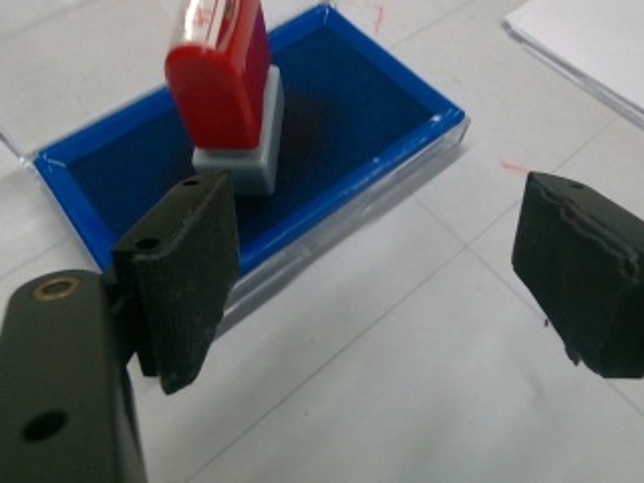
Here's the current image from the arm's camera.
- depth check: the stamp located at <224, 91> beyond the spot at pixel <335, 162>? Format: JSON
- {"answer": false}
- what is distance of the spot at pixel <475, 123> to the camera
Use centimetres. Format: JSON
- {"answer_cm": 17.8}
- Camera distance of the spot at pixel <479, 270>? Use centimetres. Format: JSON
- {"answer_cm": 14.9}
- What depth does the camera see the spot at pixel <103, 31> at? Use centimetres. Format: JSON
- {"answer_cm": 21.1}
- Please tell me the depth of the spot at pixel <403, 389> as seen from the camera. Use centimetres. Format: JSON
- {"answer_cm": 13.2}
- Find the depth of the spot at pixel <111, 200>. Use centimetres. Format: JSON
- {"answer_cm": 15.1}
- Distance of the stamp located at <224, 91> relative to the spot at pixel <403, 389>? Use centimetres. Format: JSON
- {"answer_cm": 10.0}
